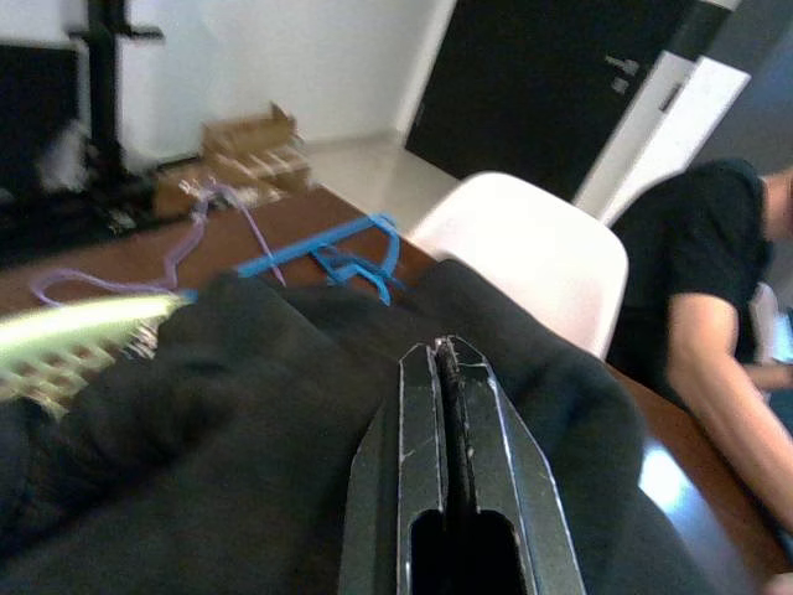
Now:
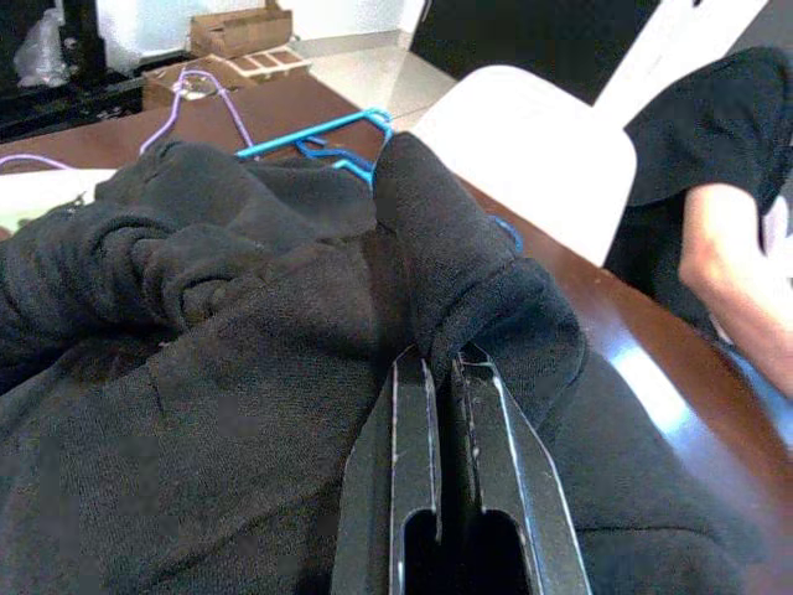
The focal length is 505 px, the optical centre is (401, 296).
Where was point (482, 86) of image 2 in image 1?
[482, 190]
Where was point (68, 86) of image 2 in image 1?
[86, 188]
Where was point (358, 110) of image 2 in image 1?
[365, 216]
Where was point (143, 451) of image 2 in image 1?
out of view
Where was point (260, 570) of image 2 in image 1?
out of view
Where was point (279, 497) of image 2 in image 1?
out of view
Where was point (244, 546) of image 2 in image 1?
out of view
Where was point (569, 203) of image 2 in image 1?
[567, 301]
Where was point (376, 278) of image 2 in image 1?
hidden
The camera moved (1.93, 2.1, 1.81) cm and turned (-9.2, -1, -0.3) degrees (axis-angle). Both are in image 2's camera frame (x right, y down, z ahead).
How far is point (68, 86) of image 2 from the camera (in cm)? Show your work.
In image 1: (86, 188)
Lens distortion: small
Corrected for the turn = (86, 188) rotated by (9.2, 1, 0.3) degrees = (84, 99)
Disparity in x = 84 - 68 = 16 px
Pixels from centre = 84 - 401 = -317 px
Depth = (focal length × move right - pixels from centre × move ahead) / disparity = (505 × 1.93 - (-317) × 1.81) / 16 = (974.65 - (-573.77)) / 16 = 1548.42 / 16 = 96.8 cm
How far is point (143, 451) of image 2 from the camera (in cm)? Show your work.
In image 1: out of view, so can't triangulate
Depth by eye ≈ 10.6 cm
